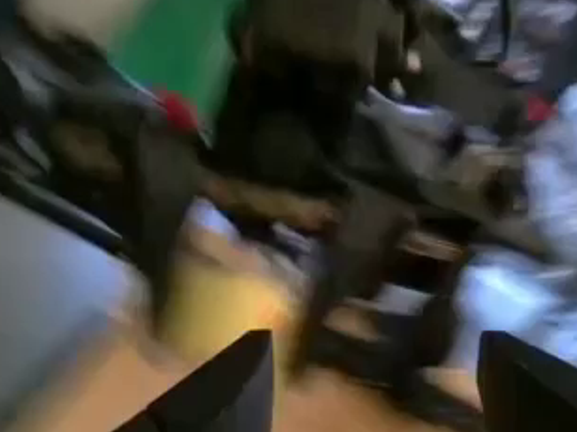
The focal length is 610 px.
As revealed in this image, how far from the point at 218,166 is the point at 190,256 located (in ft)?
0.189

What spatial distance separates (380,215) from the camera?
241mm

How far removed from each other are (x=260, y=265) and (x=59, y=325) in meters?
0.507

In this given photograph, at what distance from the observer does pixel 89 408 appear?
0.582m

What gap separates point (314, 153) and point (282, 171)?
1.6cm

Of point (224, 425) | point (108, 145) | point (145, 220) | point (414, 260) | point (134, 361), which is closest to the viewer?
point (224, 425)

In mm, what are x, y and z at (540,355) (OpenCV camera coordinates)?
(38, 21, 89)

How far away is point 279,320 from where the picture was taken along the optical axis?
0.699 feet

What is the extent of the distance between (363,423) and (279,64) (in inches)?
24.48

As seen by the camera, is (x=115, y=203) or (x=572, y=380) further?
(x=115, y=203)

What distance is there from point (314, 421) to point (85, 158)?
553 millimetres

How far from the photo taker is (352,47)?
8.97 inches

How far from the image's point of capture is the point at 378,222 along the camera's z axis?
0.790ft

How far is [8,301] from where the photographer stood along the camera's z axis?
0.651m

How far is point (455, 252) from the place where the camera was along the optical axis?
26.6cm

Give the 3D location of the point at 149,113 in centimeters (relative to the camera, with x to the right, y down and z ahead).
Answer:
(-5.2, -3.8, 23.5)

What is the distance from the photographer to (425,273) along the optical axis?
27.8cm

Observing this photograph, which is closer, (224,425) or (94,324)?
(224,425)

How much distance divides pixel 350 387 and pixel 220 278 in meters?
0.650

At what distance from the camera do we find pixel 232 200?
0.264 metres

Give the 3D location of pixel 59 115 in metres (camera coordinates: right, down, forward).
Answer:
(-0.091, -0.040, 0.250)

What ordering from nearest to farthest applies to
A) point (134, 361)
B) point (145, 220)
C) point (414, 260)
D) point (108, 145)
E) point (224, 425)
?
point (224, 425) < point (145, 220) < point (108, 145) < point (414, 260) < point (134, 361)

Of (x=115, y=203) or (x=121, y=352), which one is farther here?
(x=121, y=352)
